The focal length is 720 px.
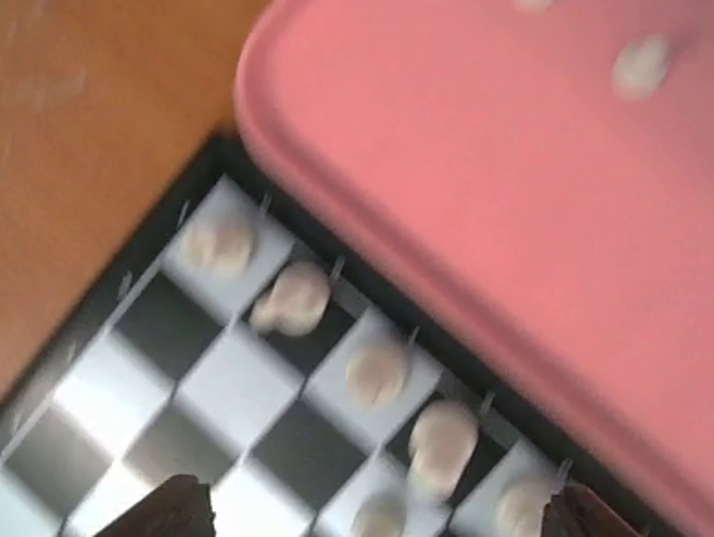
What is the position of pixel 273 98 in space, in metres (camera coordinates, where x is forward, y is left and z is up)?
(0.245, 0.028, 0.058)

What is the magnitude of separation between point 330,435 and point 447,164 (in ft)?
0.319

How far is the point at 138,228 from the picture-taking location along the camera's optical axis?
24.2cm

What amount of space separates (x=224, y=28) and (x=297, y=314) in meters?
0.105

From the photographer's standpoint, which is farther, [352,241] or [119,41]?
[119,41]

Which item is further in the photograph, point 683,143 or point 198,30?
point 198,30

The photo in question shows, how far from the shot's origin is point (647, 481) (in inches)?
8.69

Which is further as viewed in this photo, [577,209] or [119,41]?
[119,41]

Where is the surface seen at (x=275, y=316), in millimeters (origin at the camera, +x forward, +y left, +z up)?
(235, 26, -15)

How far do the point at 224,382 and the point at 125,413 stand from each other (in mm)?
37

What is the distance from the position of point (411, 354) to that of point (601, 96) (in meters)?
0.104

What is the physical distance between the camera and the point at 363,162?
9.57 inches

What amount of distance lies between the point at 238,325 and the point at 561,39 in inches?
5.54

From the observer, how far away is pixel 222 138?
237mm

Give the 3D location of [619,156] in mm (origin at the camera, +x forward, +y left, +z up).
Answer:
(230, -85, 36)

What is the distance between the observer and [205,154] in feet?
0.780

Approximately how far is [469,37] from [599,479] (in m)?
0.148

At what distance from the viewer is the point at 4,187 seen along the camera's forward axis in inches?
10.50

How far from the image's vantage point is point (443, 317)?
0.228m

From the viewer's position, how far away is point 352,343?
0.760ft

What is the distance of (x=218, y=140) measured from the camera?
23.7 cm
